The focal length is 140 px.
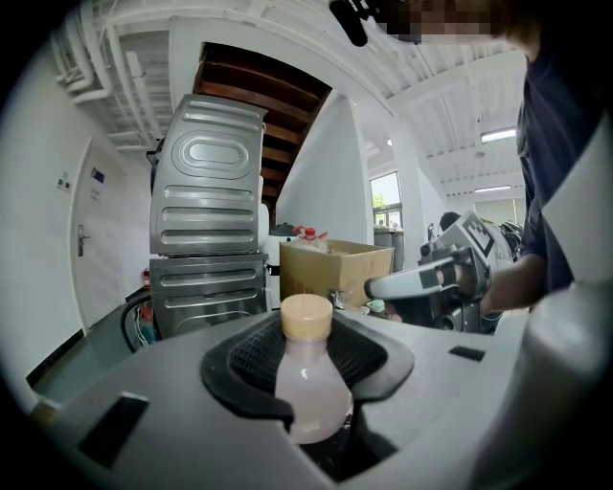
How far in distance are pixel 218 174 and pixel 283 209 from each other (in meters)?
1.795

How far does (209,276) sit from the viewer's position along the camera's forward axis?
1.760 ft

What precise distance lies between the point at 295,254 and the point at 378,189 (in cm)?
633.2

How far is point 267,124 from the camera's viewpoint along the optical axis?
4.244 feet

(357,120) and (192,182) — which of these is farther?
(357,120)

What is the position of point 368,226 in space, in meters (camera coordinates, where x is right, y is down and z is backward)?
(0.489, -0.135, -1.087)

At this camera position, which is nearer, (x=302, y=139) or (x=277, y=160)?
(x=302, y=139)

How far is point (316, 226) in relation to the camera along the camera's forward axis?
1.606m

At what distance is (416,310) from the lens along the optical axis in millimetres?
141

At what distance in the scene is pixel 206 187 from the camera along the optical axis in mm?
525

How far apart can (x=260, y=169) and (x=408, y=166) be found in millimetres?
1768

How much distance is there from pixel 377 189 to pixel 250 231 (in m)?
6.545

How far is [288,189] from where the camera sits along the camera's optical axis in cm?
214.3

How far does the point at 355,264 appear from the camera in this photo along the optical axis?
2.064 ft

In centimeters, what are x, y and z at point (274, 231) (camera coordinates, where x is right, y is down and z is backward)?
(-31.2, -12.0, -138.9)

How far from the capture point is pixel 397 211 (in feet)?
17.053

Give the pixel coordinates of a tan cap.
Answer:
(306, 317)

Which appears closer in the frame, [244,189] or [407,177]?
[244,189]
